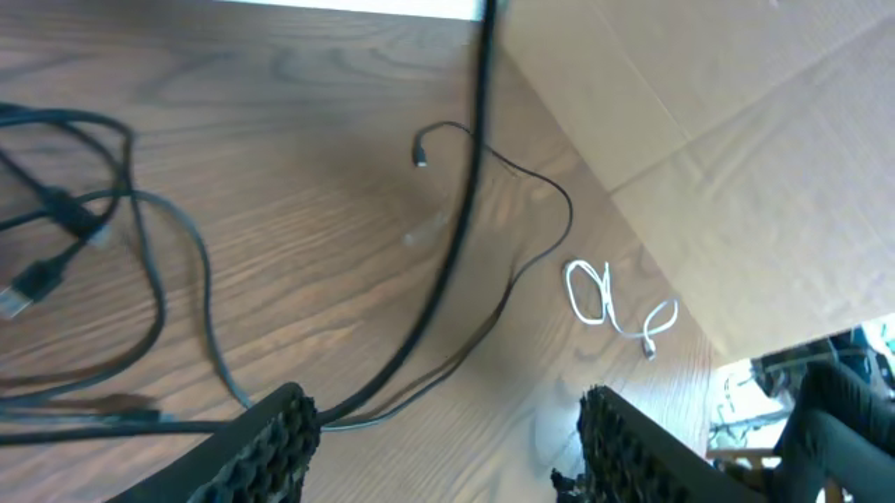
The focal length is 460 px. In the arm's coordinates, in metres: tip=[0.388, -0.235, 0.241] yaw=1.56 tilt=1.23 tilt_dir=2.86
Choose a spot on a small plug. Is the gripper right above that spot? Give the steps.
Small plug: pixel (38, 280)
Where the gripper would land: below the picture
Error right in the picture ≈ -0.116 m
Error up in the picture ≈ 0.116 m
Picture right, in the arm's axes = (cos(yaw), sin(yaw)) = (cos(1.56), sin(1.56)) = (0.011, 1.000)
Picture up, in the arm's axes = (-sin(yaw), cos(yaw)) = (-1.000, 0.011)
Move = error right × picture right + error up × picture up = -0.116 × (0.011, 1.000) + 0.116 × (-1.000, 0.011) = (-0.117, -0.115) m
New position = tip + move = (0.388, -0.235) + (-0.117, -0.115) = (0.271, -0.350) m
Length of the move = √((-0.117)² + (-0.115)²) = 0.164 m
Lined up (within 0.02 m)? 0.164 ≥ 0.02, so no
